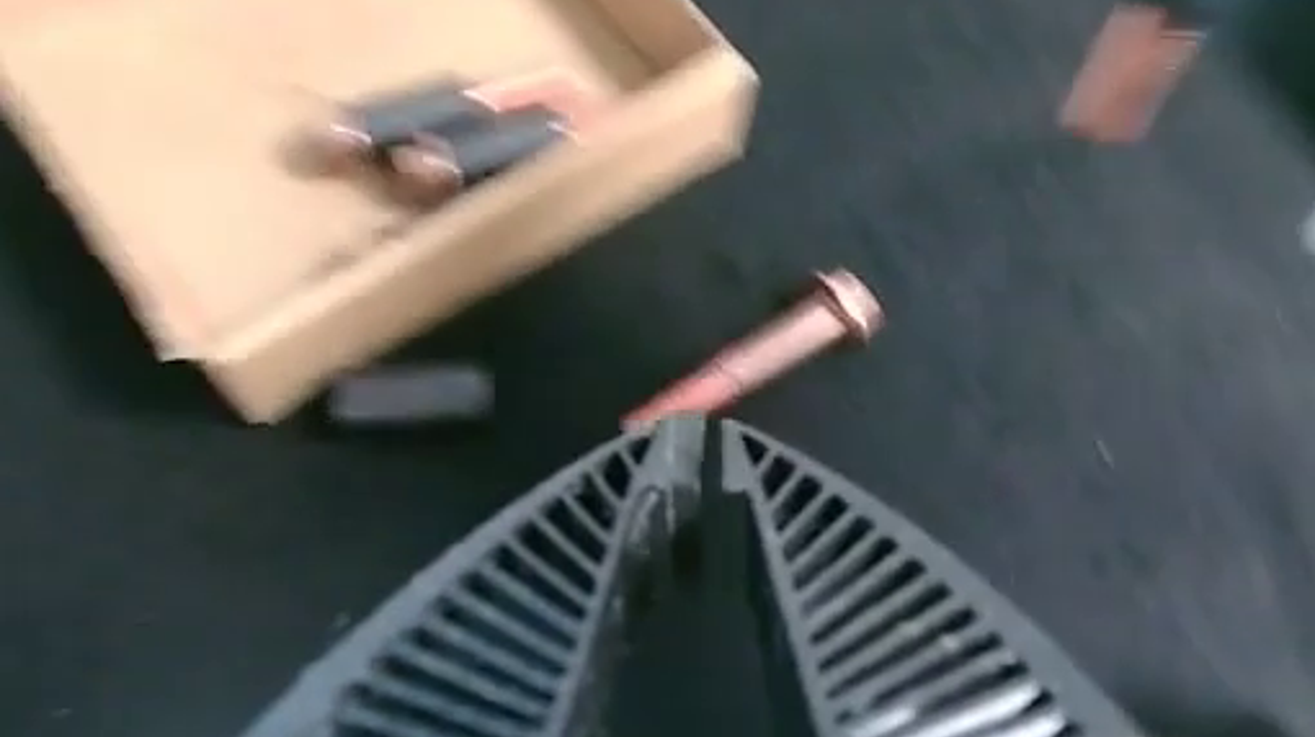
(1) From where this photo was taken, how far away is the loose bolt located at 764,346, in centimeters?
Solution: It's about 33.3 cm away.
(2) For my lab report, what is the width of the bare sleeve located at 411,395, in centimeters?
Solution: Just about 1.7 cm.
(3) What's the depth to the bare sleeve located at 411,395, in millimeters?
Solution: The bare sleeve located at 411,395 sits about 310 mm away.
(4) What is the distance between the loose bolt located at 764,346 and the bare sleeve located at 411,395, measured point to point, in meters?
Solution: Roughly 0.096 m in a straight line.
